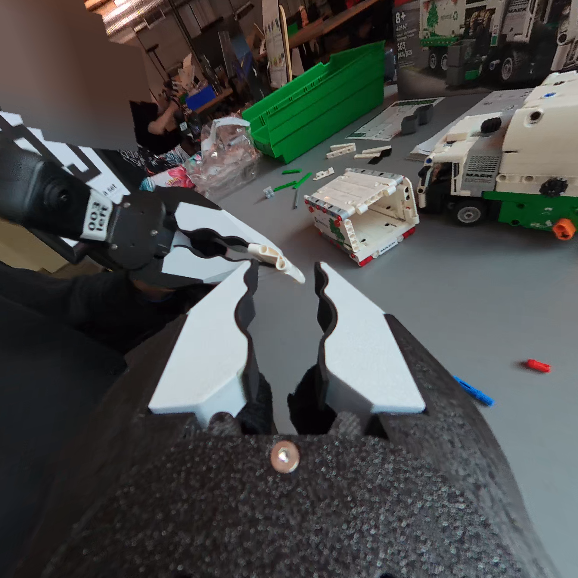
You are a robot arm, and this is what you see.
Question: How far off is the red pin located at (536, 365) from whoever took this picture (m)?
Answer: ~0.15 meters

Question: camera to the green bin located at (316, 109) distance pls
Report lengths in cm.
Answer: ~50 centimeters

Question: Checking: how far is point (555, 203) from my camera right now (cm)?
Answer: ~18 centimeters

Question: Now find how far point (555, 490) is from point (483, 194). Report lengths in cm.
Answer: ~21 centimeters

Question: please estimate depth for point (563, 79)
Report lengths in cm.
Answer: ~17 centimeters

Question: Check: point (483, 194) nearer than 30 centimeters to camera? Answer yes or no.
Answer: Yes

